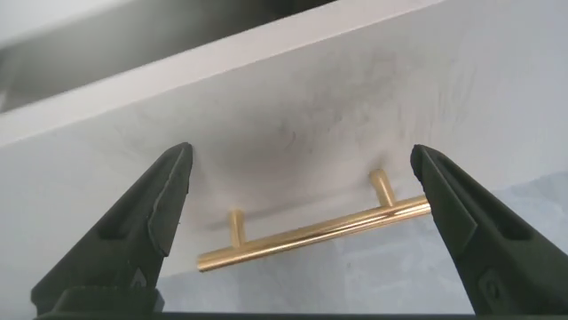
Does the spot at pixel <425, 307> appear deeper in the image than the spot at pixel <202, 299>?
Nope.
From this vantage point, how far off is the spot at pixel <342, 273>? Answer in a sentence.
The camera is separated from the spot at pixel <342, 273> by 59.3 centimeters.
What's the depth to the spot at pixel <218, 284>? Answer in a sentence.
The z-distance from the camera to the spot at pixel <218, 284> is 64.9 centimeters.
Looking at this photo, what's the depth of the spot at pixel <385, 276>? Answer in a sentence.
The distance between the lens and the spot at pixel <385, 276> is 57.1 centimeters.
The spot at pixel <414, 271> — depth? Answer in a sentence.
The photo places the spot at pixel <414, 271> at a depth of 56.3 centimeters.
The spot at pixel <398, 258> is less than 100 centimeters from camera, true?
Yep.
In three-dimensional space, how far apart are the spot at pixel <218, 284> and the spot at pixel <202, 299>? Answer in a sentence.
The spot at pixel <218, 284> and the spot at pixel <202, 299> sit about 4.7 centimeters from each other.
